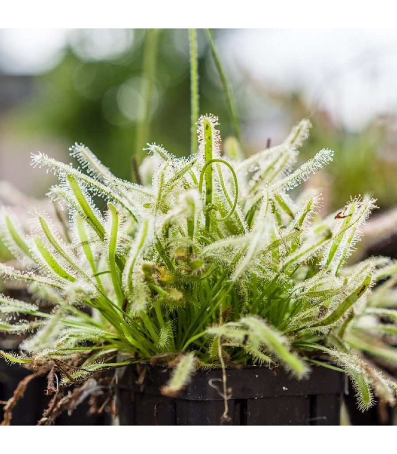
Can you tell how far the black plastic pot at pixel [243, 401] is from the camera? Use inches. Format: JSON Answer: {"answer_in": 9.9}
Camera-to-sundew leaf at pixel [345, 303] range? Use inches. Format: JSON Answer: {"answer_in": 9.4}
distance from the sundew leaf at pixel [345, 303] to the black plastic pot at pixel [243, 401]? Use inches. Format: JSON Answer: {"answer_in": 2.0}
